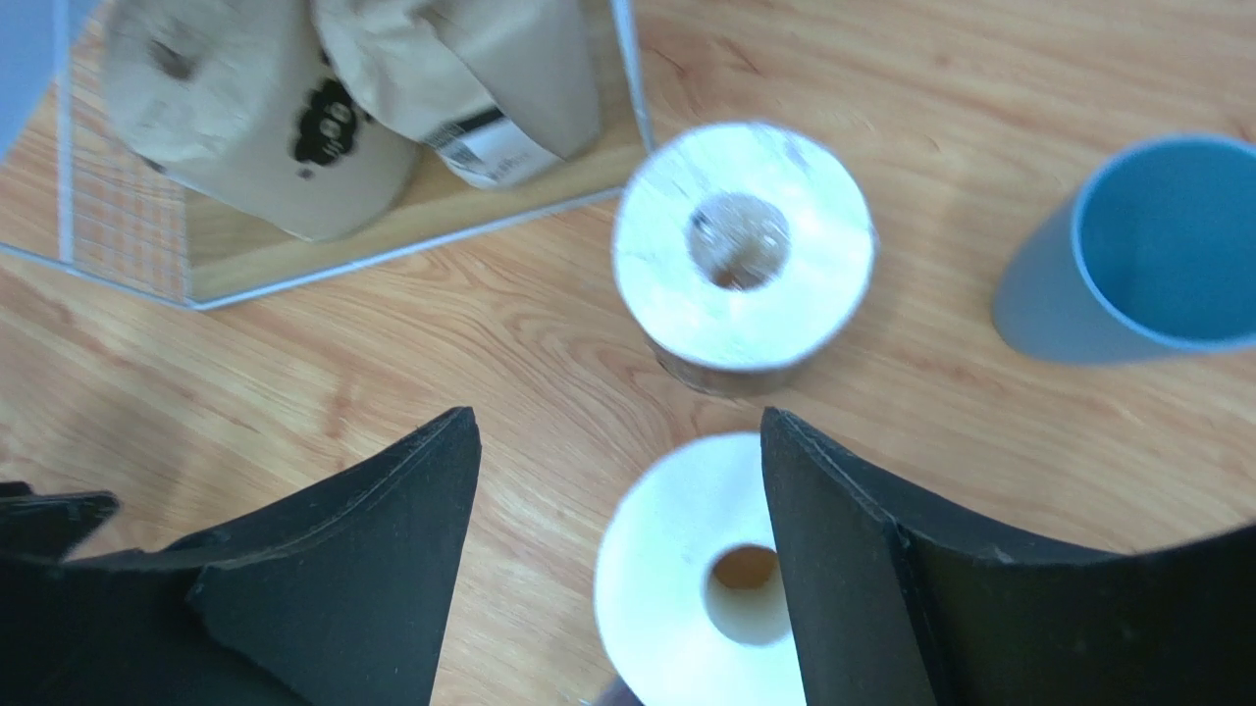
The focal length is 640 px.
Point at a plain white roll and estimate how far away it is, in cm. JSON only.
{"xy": [694, 574], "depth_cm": 22.4}
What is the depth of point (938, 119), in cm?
34.4
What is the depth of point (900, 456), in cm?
31.6
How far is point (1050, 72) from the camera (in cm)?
33.9
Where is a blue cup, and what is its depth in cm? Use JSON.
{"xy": [1150, 251], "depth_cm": 27.5}
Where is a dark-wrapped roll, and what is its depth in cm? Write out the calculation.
Position in the image: (744, 257)
Opposite edges: (648, 339), (835, 156)
Size in pixels = √((835 − 648)² + (339 − 156)²) = 262 px
Actual size ≈ 10.1 cm
Distance = focal length × actual size / size in pixels = 640 × 10.1 / 262 = 24.7 cm
